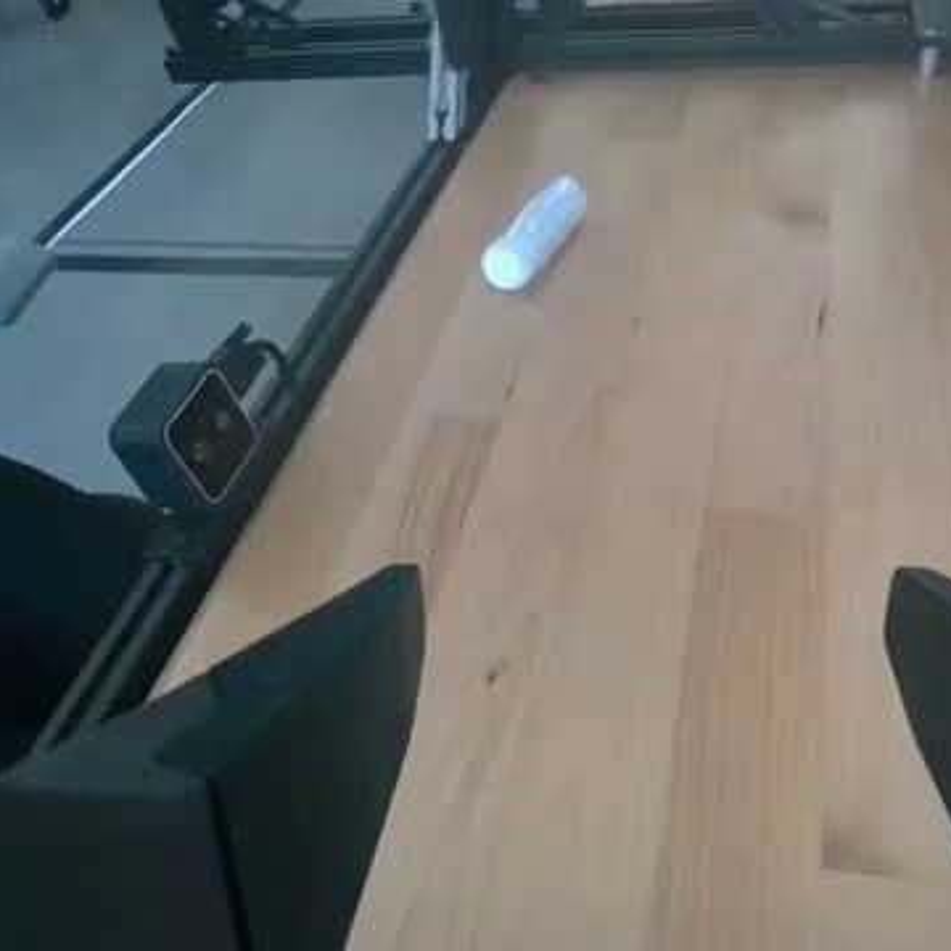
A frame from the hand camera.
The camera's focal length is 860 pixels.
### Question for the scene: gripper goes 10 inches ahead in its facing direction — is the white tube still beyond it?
Yep.

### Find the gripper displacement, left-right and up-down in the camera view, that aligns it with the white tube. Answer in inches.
left by 1.4; up by 0.8

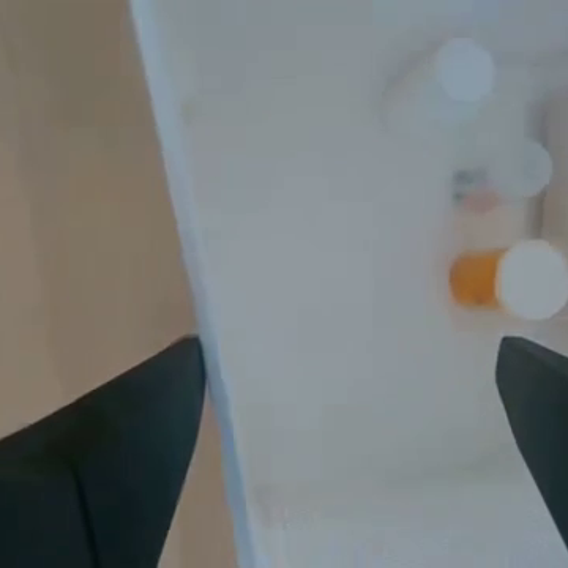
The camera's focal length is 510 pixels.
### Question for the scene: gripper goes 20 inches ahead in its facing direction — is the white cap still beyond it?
Nope.

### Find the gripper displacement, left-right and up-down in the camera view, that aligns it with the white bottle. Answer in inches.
right by 3.2; up by 2.7

